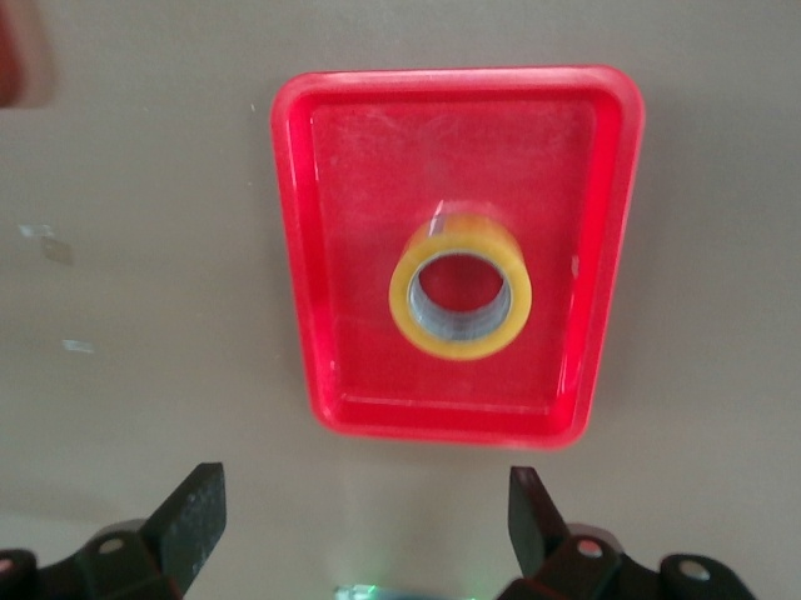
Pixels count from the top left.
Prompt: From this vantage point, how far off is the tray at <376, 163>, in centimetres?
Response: 39.3 centimetres

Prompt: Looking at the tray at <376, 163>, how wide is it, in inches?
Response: 10.4 inches

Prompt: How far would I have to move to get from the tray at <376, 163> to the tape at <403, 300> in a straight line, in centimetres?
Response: 11.4 centimetres

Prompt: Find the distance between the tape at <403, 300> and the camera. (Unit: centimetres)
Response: 39.1 centimetres

